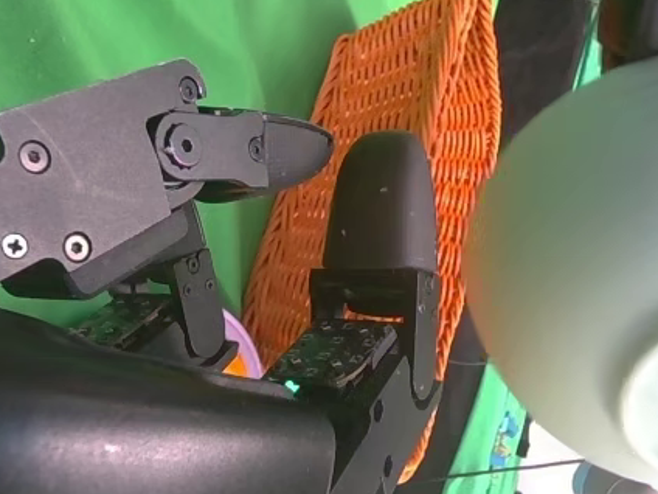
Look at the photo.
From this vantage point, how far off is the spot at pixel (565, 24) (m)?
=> 1.047 meters.
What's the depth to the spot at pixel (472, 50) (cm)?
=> 40.2 centimeters.
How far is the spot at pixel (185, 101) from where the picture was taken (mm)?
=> 117 millimeters.
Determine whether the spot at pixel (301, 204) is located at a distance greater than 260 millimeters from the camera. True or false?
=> True.
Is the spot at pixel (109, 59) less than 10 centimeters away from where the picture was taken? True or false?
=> False.
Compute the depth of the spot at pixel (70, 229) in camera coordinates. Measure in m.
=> 0.096 meters.
